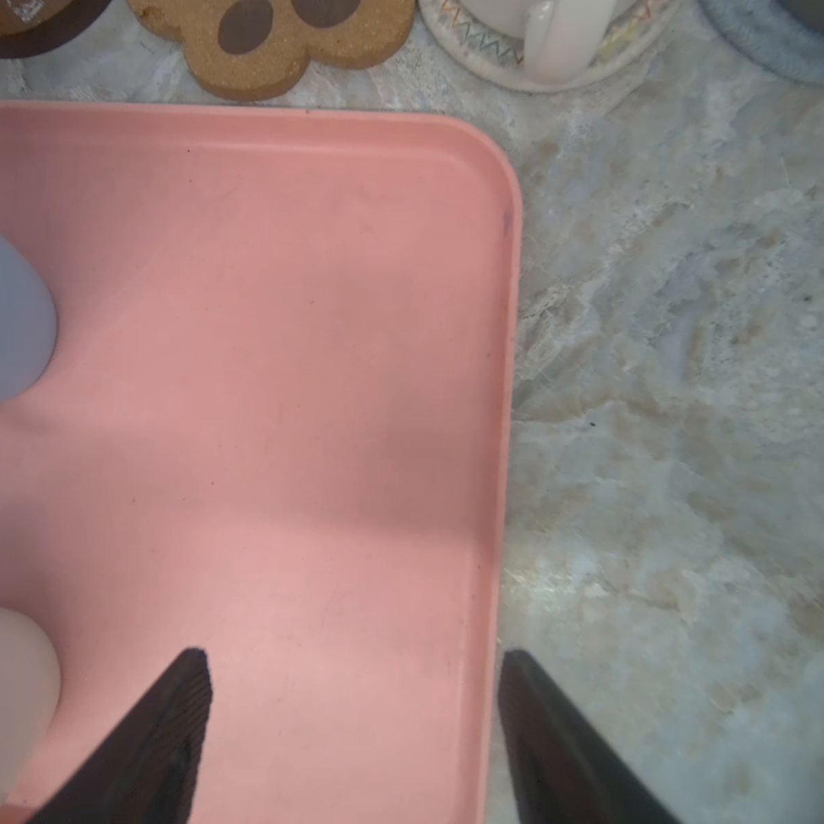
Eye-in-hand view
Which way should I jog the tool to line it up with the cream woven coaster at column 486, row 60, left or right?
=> right
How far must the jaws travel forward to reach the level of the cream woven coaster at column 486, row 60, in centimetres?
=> roughly 15.7 cm
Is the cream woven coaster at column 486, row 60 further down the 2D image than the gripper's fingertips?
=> no
